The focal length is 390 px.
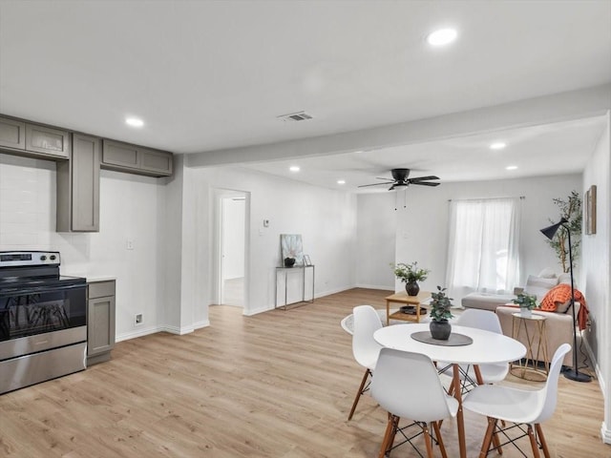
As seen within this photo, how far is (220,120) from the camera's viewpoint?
375 centimetres

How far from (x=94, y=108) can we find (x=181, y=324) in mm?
3109

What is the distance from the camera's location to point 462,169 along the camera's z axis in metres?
6.37

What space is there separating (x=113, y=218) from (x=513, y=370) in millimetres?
5057

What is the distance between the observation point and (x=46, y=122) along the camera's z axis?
12.7 feet

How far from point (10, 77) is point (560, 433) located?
4.71 m

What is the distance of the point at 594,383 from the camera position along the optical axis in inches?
150

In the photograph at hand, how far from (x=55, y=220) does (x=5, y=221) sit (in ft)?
1.54

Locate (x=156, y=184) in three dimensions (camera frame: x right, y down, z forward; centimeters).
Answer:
(-212, -63, 551)

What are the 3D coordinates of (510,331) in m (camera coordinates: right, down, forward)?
(2.35, 1.18, 4.44)

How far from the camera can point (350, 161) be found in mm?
5770

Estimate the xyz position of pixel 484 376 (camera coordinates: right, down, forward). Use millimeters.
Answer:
(1304, 1075, 2822)

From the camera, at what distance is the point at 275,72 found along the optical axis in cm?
261

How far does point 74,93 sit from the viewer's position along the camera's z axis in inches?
119

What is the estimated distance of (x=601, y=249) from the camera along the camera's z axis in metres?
3.49

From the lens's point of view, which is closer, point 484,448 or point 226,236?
point 484,448

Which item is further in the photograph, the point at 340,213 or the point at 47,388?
the point at 340,213

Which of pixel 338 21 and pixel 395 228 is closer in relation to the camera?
pixel 338 21

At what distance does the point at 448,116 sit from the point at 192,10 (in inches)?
94.2

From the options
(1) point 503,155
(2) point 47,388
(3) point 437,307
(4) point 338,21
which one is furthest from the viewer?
(1) point 503,155

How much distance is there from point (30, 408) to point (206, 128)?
9.58ft

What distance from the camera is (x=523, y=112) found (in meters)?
3.10

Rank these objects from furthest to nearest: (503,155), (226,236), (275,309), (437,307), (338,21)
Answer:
(226,236) > (275,309) > (503,155) > (437,307) > (338,21)
